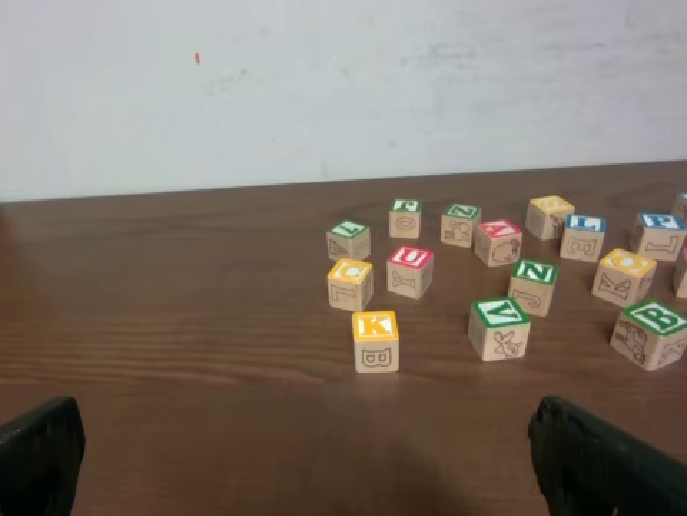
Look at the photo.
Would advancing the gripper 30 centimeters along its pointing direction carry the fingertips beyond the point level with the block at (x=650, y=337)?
Yes.
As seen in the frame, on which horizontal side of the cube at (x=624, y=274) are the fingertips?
Left.
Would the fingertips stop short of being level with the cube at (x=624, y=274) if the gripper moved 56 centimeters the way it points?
No.
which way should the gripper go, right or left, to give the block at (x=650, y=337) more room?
Left.
